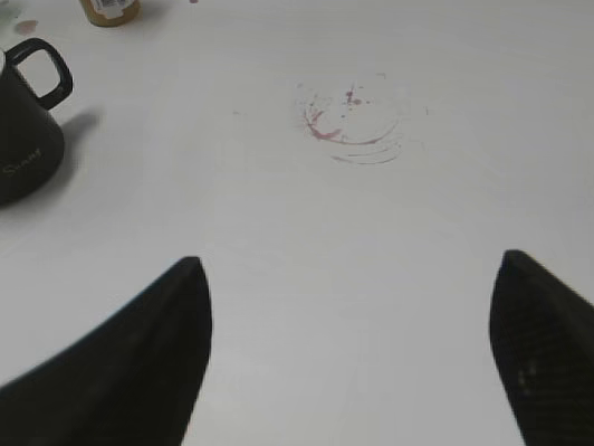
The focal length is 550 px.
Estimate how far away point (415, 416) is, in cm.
30.7
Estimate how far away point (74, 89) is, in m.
0.472
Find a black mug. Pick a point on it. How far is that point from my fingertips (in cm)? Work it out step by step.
Where the fingertips would meet: at (354, 299), depth ~ 12.1 cm
Black mug: at (30, 136), depth ~ 38.2 cm
Forward = object depth - fingertip depth = 38.2 - 12.1 = 26.1 cm
Right of the fingertips ~ -22.6 cm
Down from the fingertips ~ -5.8 cm
Total distance = sqrt(forward**2 + right**2 + down**2) = sqrt(26.1**2 + (-22.6)**2 + (-5.8)**2) = 35.0 cm
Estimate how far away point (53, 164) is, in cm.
40.9
